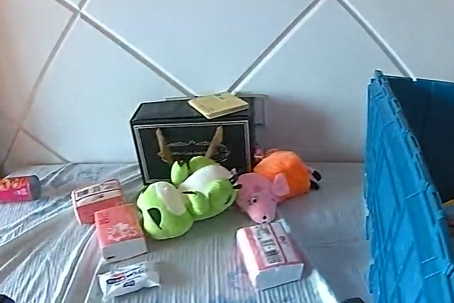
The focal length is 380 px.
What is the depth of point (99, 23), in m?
0.860
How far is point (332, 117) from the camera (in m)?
0.873
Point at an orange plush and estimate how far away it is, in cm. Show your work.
Position in the image: (277, 163)
Endpoints: (267, 155), (305, 192)
Apparent size = sqrt((305 - 267)^2 + (192 - 155)^2) = 53 px
True size: about 12.1 cm
Distance from the camera = focal length * true size / apparent size = 380 * 12.1 / 53 = 86.8 cm
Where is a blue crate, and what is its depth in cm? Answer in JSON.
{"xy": [434, 136], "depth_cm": 61.7}
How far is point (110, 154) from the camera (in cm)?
109.1
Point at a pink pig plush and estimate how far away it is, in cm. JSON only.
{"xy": [260, 196], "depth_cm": 77.1}
